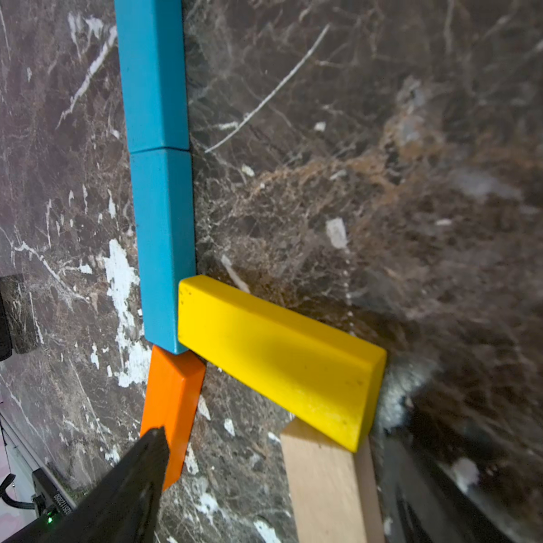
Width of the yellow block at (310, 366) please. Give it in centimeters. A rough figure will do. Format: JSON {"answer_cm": 3}
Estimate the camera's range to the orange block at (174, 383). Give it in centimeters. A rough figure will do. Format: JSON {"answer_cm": 15}
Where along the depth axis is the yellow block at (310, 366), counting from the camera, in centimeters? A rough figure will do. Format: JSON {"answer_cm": 10}
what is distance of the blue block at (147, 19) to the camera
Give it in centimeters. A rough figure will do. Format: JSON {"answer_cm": 12}
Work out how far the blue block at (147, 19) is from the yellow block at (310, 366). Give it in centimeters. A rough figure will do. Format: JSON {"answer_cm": 14}
